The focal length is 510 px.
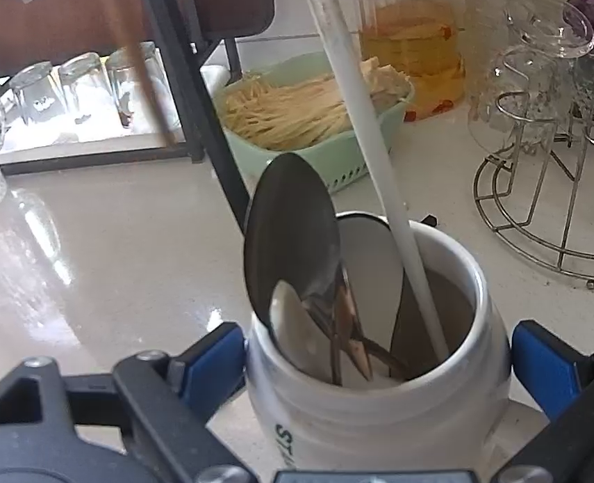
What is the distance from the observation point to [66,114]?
0.53 m

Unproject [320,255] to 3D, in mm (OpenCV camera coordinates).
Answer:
(5, 3, 117)

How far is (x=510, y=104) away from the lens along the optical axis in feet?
1.04

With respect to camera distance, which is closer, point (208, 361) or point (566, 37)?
point (208, 361)

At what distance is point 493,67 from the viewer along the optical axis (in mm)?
322

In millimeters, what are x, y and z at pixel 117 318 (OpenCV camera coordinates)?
(-122, 52, 332)

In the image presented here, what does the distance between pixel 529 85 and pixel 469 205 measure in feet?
0.32

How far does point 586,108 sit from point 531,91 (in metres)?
0.05

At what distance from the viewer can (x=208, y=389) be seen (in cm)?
10.9

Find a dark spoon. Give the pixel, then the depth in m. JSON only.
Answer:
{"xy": [292, 243], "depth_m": 0.114}

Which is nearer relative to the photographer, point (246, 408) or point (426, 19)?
point (246, 408)

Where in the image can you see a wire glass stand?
(588, 195)

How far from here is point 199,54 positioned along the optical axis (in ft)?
1.51

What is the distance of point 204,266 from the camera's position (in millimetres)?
355

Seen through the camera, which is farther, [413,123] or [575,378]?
[413,123]

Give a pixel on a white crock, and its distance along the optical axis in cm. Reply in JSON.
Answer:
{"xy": [368, 415], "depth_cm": 10.3}

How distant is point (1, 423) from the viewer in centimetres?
7.5

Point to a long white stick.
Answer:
(340, 56)

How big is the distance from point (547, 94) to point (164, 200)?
1.011 feet

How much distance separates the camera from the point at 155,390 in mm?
83

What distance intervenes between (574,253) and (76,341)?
0.33 meters
